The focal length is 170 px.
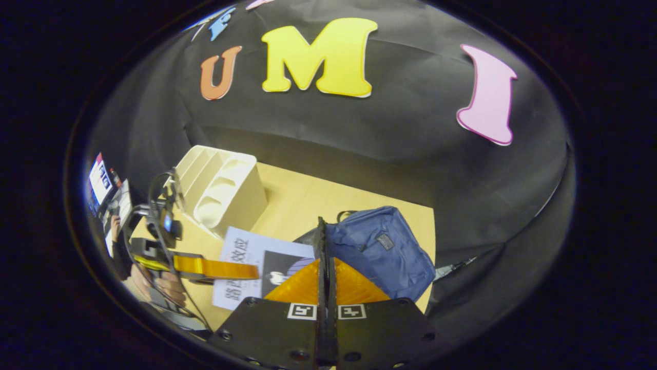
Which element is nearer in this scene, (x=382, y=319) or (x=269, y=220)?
(x=382, y=319)

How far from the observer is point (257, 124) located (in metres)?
0.532

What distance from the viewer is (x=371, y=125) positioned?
1.270 ft

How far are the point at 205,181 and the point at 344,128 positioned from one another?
47.3 cm

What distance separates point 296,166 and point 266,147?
0.154m

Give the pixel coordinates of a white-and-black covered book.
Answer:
[251,257]

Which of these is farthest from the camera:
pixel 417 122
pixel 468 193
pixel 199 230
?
pixel 199 230

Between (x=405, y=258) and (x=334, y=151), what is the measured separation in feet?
1.293

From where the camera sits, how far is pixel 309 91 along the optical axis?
382 millimetres

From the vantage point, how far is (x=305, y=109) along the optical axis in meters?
0.431

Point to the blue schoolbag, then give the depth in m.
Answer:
(385, 252), 0.375 m

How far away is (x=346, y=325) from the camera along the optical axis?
0.054 m

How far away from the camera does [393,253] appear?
14.58 inches

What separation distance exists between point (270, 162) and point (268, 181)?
0.116 metres

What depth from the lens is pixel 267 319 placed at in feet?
0.180

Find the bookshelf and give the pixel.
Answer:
(226, 195)

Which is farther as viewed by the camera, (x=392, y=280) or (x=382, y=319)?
(x=392, y=280)

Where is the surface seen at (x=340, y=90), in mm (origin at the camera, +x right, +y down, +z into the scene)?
(39, -324, 351)

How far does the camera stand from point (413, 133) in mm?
348

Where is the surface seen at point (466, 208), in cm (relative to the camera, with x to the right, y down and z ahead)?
(49.3, 3.1, 43.3)

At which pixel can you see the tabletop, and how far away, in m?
(302, 201), 0.564 m
